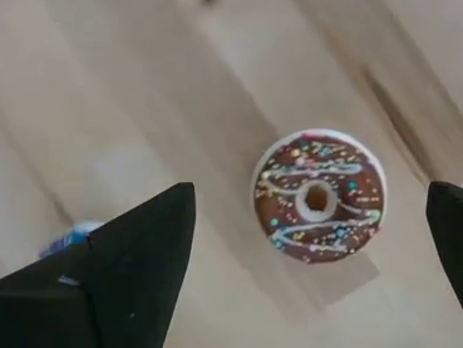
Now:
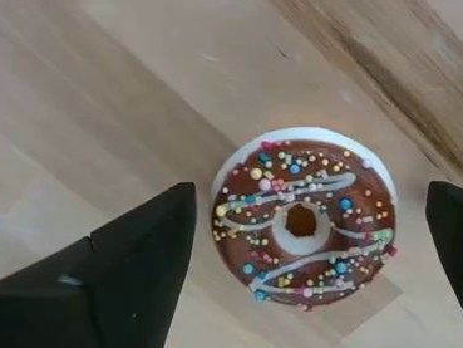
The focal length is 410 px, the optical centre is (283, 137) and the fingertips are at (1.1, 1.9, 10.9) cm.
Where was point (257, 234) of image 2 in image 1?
[286, 197]
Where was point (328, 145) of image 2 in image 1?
[346, 143]
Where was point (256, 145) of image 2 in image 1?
[299, 134]
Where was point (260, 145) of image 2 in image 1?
[301, 135]
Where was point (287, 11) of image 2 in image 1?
[334, 53]
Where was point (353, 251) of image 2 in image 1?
[350, 222]
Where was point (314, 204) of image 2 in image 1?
[329, 184]
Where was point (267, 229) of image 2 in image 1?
[293, 196]
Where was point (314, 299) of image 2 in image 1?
[316, 254]
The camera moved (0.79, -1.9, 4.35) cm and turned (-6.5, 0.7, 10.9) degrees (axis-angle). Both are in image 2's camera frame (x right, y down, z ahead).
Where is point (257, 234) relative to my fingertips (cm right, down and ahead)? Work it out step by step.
Same point in image 1: (286, 197)
Lens distortion: small
With the camera's turn undone = (286, 197) rotated by (6.5, -0.7, -10.9) degrees = (288, 149)
Parallax in y = 149 - 234 = -85 px
Pixels from centre = 149 - 137 = 12 px
Depth = (focal length * move down - pixels from centre * move ahead) / parallax = (410 * (-1.9) - 12 * 4.35) / (-85) = (-779 - 52.2) / (-85) = -831.2 / (-85) = 9.8 cm
Right of the camera = (x - centre x) * depth / focal length = (257 - 283) * 9.8 / 410 = -0.6 cm
Down from the camera = (y - centre y) * depth / focal length = (234 - 137) * 9.8 / 410 = 2.3 cm
From the fingertips = (right, down, depth) - fingertips = (-0.6, 2.3, 9.8) - (1.1, 1.9, 10.9) = (-1.7, 0.4, -1.1) cm
Would the fingertips close on that exact spot? yes
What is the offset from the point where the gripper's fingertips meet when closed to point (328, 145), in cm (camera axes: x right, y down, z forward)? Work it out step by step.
Same point in image 1: (346, 143)
Lens distortion: small
With the camera's turn undone = (346, 143) rotated by (6.5, -0.7, -10.9) degrees = (337, 85)
Parallax in y = 85 - 145 = -60 px
Pixels from centre = 85 - 137 = -52 px
Depth = (focal length * move down - pixels from centre * move ahead) / parallax = (410 * (-1.9) - (-52) * 4.35) / (-60) = (-779 - (-226.2)) / (-60) = -552.8 / (-60) = 9.2 cm
Right of the camera = (x - centre x) * depth / focal length = (328 - 283) * 9.2 / 410 = 1.0 cm
Down from the camera = (y - centre y) * depth / focal length = (145 - 137) * 9.2 / 410 = 0.2 cm
From the fingertips = (right, down, depth) - fingertips = (1.0, 0.2, 9.2) - (1.1, 1.9, 10.9) = (-0.1, -1.7, -1.7) cm
Would the fingertips close on that exact spot? no
